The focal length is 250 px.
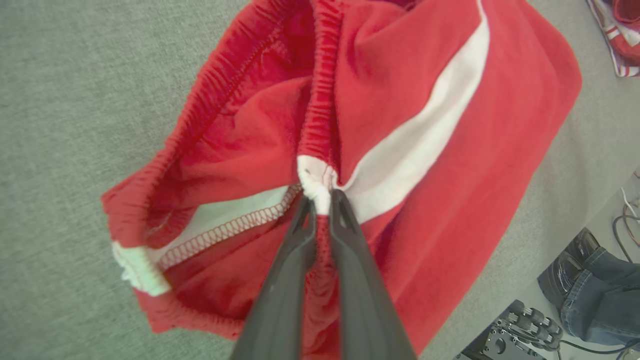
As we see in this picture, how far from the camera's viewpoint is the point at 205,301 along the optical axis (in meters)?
0.101

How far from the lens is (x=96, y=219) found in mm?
97

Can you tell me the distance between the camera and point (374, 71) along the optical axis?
95 millimetres

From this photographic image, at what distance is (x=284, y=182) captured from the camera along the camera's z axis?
0.105 m

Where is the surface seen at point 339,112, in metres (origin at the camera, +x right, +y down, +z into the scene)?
(0.007, -0.031, 0.097)

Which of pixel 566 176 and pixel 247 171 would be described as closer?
pixel 247 171

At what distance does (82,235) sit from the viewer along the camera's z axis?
0.095m

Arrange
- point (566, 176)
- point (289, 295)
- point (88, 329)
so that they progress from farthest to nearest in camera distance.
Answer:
point (566, 176) → point (88, 329) → point (289, 295)

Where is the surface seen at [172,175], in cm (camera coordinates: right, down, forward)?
(-6.1, -0.6, 9.7)

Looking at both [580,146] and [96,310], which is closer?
[96,310]

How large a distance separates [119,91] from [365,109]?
0.111 metres

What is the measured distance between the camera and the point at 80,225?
0.312 ft

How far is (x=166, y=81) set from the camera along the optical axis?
11.3 centimetres

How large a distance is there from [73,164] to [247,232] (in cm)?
7.9

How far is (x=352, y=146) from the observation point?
0.099m

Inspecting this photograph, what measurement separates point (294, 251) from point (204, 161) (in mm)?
59

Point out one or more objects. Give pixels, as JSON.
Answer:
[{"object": "garment", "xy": [449, 165]}]
